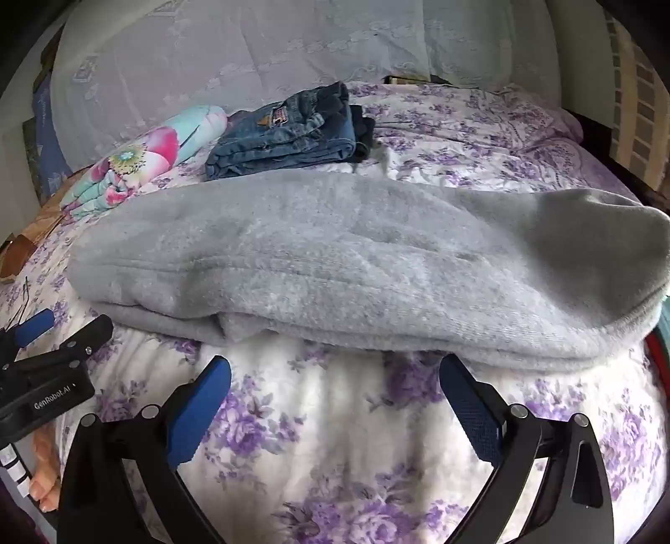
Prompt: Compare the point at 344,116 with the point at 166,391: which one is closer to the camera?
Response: point at 166,391

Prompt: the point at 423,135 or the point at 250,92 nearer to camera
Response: point at 423,135

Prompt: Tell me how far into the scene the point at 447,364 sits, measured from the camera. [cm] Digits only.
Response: 10

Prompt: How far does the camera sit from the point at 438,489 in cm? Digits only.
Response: 8

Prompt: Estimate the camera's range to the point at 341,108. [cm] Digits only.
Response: 33

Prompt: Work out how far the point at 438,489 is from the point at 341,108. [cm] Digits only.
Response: 43

